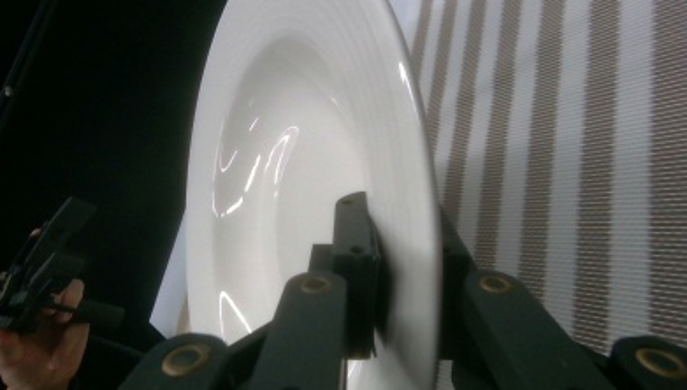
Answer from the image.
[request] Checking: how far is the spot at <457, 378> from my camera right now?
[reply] 2.8 inches
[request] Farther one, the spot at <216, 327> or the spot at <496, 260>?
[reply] the spot at <216, 327>
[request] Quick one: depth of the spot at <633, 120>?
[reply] 5.4 inches
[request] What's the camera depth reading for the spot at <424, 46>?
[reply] 10.2 inches
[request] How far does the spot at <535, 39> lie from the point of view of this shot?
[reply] 7.4 inches
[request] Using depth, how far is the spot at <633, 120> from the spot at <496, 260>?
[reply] 3.0 inches
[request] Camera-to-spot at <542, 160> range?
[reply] 6.5 inches
